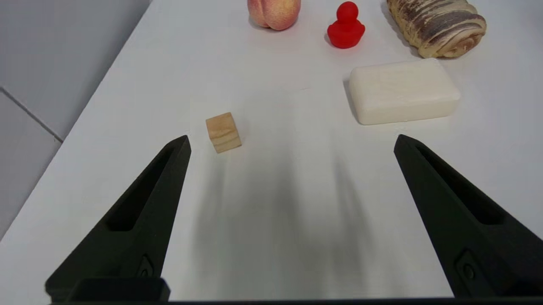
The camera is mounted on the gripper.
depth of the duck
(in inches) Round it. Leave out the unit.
13

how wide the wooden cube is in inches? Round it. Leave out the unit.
1

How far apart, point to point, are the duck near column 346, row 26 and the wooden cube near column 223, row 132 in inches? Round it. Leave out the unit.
8

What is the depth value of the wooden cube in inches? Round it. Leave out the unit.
10

